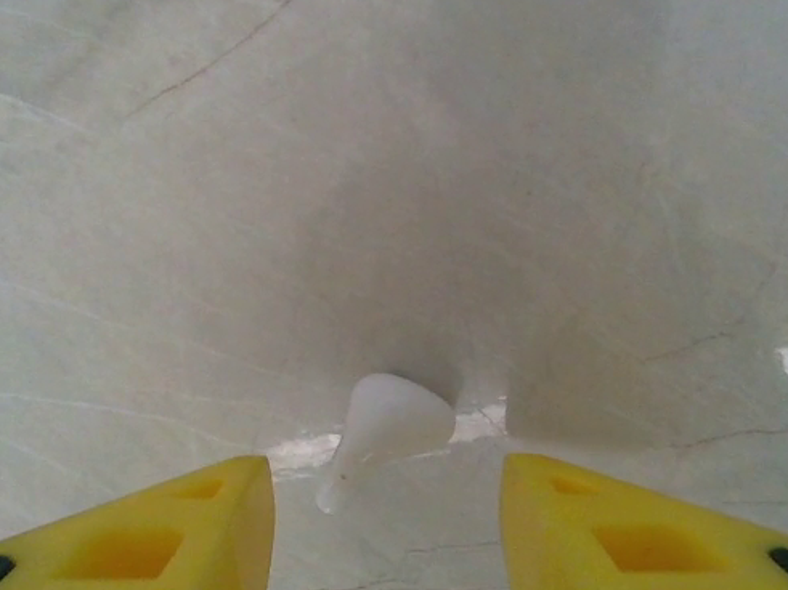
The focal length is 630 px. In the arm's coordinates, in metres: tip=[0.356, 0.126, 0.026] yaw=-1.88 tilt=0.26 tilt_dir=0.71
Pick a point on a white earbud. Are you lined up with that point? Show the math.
White earbud: at (390, 425)
Where the gripper would land: (400, 440)
Gap right in the image ≈ -0.001 m
Gap up in the image ≈ 0.003 m
Image right, in the arm's axes = (cos(yaw), sin(yaw)) = (cos(-1.88), sin(-1.88)) = (-0.304, -0.953)
Image up, in the arm's axes = (-sin(yaw), cos(yaw)) = (0.953, -0.304)
Move = gap right × image right + gap up × image up = -0.001 × (-0.304, -0.953) + 0.003 × (0.953, -0.304) = (0.003, 0.000) m
Target = tip + move = (0.356, 0.126) + (0.003, 0.000) = (0.359, 0.126) m
Length of the move = √(0.003² + 0.000²) = 0.003 m
Lined up (within 0.02 m)? 0.003 < 0.02, so yes
